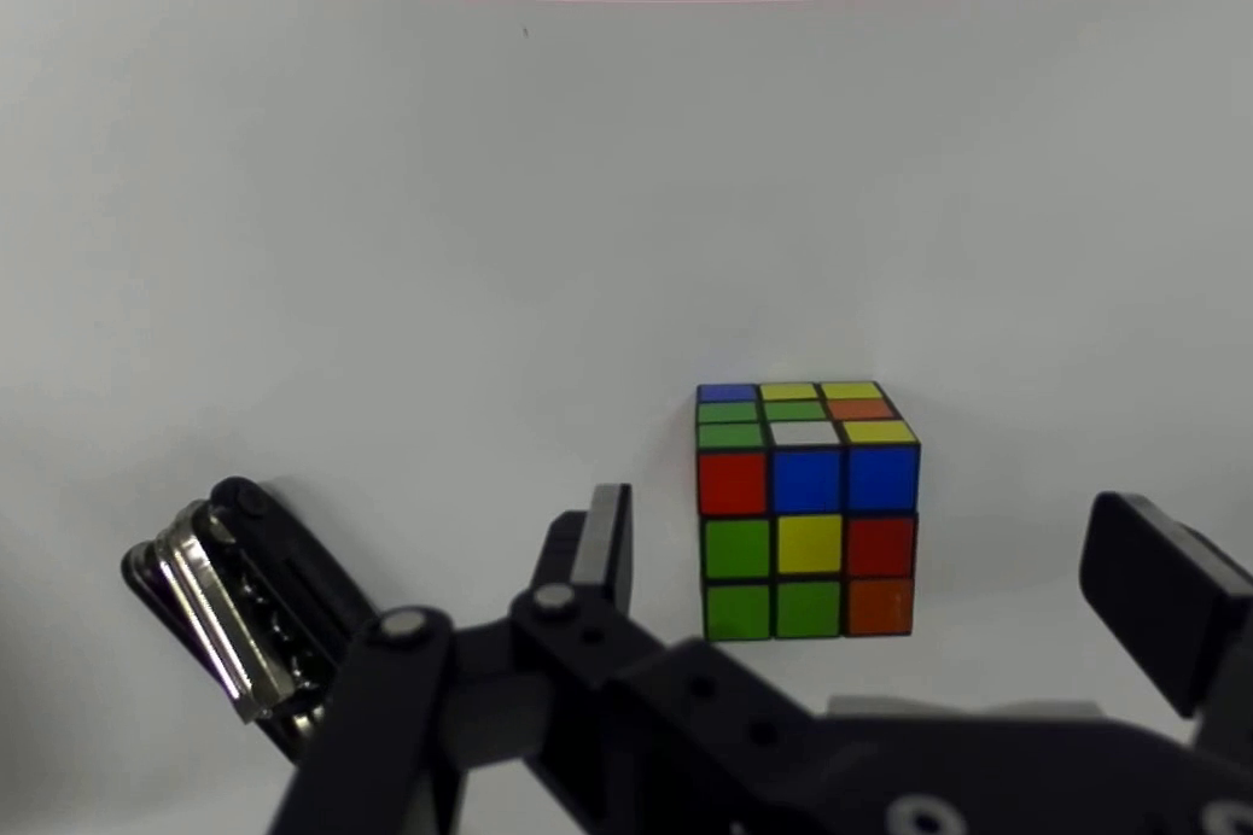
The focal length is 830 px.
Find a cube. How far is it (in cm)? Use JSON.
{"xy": [805, 444], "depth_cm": 19.4}
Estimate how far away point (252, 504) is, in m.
0.243
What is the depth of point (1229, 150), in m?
0.220
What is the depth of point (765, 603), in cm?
20.8
